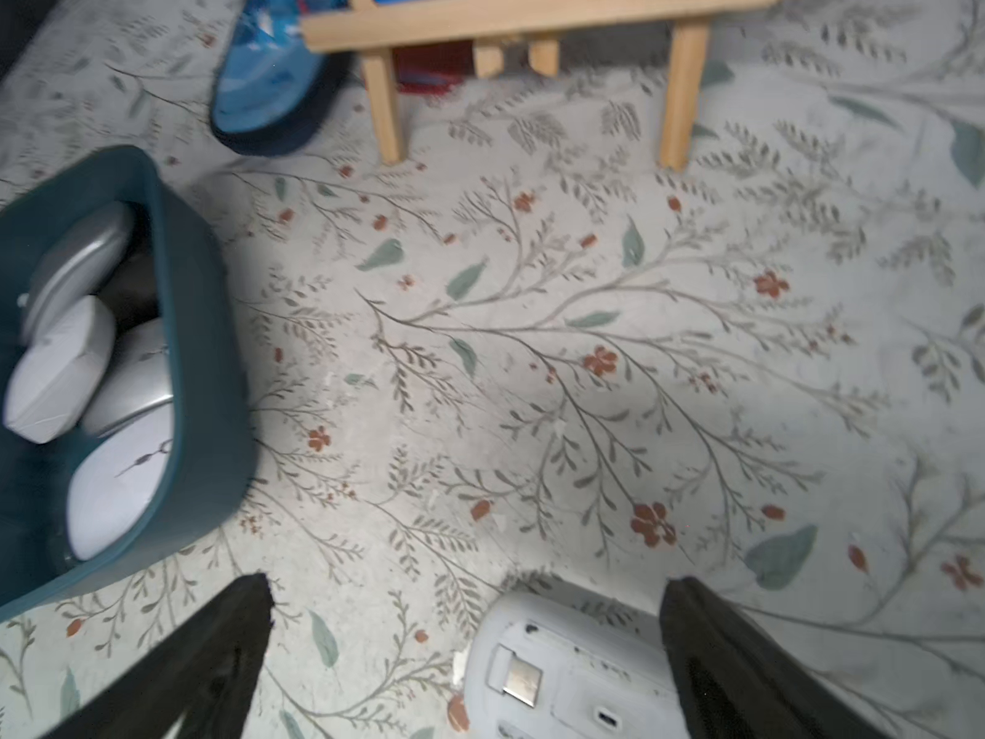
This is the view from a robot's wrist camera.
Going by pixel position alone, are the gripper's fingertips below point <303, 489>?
yes
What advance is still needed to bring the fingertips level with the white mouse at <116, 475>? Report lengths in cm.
11.4 cm
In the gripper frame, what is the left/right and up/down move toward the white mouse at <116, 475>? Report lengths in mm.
left by 196 mm, down by 66 mm
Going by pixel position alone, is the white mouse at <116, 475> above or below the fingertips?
above
